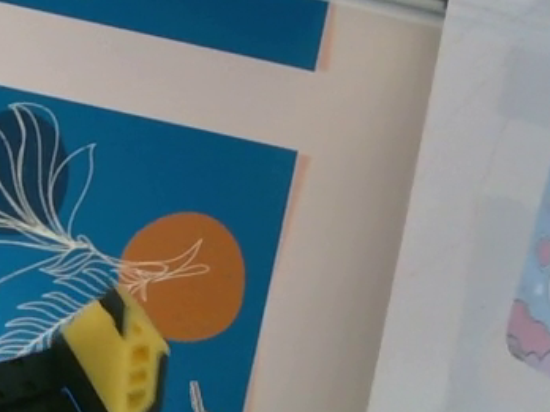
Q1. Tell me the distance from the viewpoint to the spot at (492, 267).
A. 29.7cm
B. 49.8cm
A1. B. 49.8cm

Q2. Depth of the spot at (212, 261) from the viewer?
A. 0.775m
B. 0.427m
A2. A. 0.775m

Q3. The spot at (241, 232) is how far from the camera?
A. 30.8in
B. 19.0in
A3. A. 30.8in

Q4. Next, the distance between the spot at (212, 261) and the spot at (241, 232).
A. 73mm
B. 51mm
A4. B. 51mm

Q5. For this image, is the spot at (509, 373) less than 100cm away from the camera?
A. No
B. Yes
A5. B. Yes

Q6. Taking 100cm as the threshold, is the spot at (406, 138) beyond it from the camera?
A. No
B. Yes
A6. A. No

